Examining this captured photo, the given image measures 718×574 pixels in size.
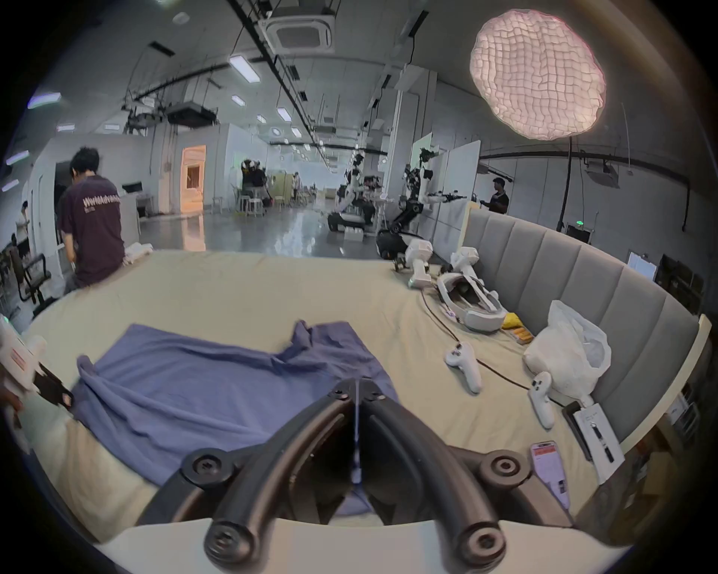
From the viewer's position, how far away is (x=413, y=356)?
17.72 inches

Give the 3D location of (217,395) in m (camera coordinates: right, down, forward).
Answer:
(-0.238, 0.182, 0.273)

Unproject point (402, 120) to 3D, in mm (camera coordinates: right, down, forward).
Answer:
(1150, -4445, 4448)

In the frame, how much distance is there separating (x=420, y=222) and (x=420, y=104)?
12.392 ft

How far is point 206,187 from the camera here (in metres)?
5.040

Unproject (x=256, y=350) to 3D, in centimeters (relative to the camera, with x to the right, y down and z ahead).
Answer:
(-20.9, 12.8, 38.9)

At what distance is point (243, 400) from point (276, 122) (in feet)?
26.030

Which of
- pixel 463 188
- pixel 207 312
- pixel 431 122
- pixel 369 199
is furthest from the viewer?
pixel 431 122

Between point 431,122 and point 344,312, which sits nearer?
point 344,312

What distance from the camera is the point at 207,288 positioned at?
57.3 cm

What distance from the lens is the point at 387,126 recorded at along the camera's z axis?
533.4 cm

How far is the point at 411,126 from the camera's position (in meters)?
4.522

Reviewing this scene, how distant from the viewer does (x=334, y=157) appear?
595.8cm

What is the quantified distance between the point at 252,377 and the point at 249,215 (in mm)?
5612

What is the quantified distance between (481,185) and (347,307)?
843.9cm

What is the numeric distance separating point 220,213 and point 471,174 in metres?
6.028

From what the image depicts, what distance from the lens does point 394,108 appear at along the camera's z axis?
15.495 feet

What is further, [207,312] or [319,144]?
[319,144]

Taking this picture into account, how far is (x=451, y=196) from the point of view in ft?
7.411

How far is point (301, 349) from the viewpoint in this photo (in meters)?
0.372

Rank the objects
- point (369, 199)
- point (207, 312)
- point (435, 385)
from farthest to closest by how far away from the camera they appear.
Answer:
point (369, 199) > point (207, 312) > point (435, 385)

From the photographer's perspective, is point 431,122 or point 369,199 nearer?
point 369,199

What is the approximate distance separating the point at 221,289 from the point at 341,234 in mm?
3394
